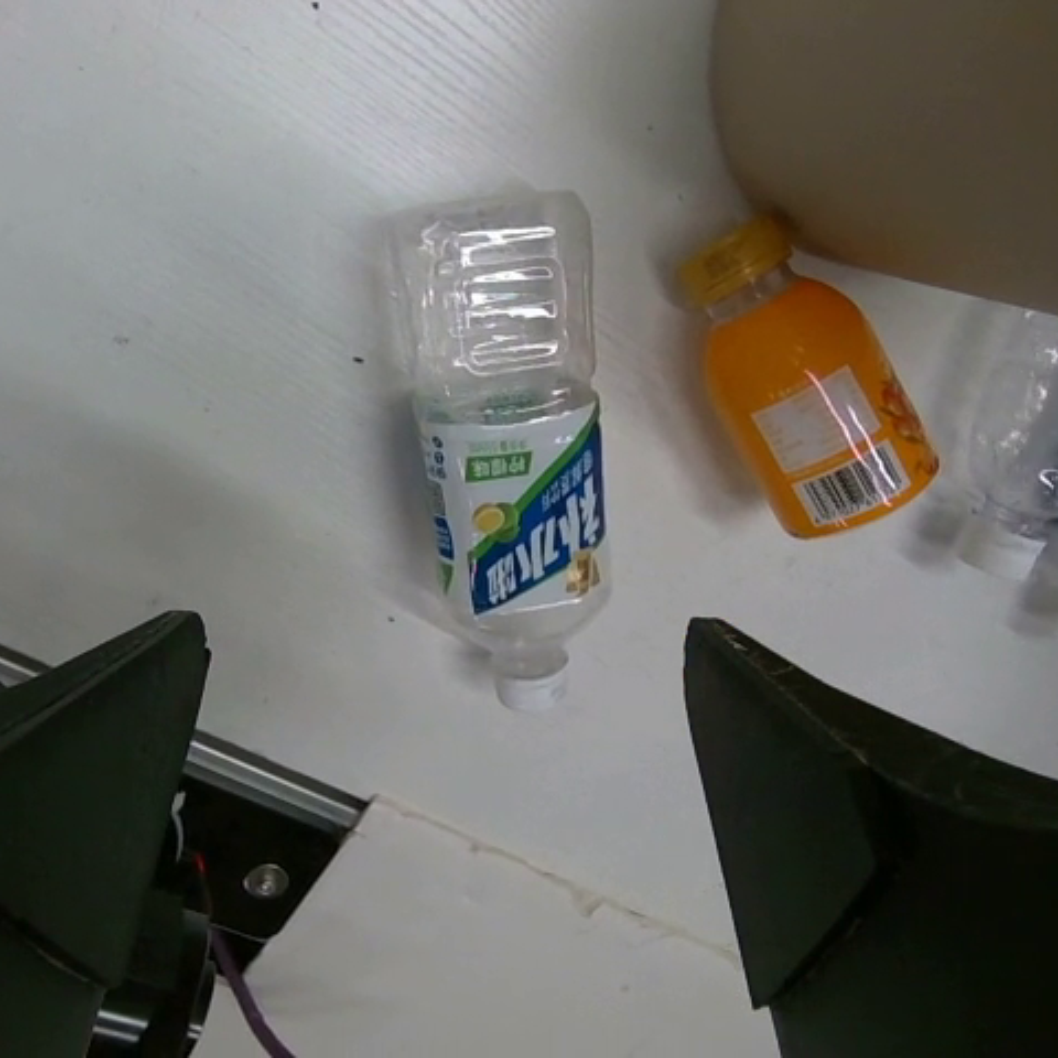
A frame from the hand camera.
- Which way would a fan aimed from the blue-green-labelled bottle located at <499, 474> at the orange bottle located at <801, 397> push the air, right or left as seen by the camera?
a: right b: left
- a
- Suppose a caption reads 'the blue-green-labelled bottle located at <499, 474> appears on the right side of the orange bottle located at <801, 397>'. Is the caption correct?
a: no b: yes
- a
